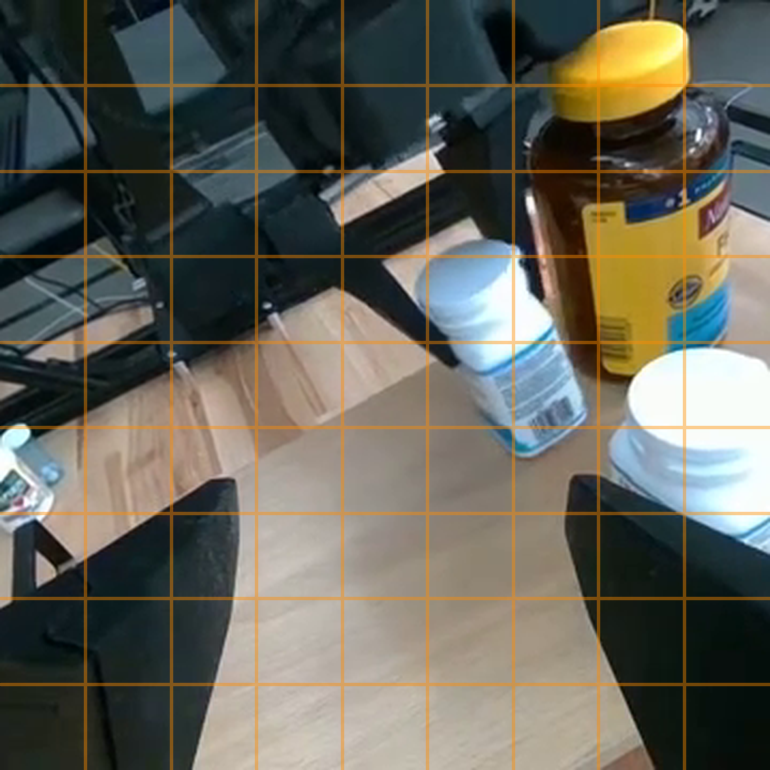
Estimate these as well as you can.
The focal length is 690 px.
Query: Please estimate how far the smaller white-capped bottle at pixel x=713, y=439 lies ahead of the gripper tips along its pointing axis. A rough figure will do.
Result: 0.07 m
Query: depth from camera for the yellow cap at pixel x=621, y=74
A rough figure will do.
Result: 0.23 m
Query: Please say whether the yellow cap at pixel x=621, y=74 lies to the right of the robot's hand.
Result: Yes
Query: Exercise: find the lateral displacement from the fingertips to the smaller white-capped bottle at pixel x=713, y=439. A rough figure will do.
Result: 0.08 m right
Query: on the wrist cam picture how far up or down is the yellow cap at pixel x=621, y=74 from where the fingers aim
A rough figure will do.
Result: 0.07 m up
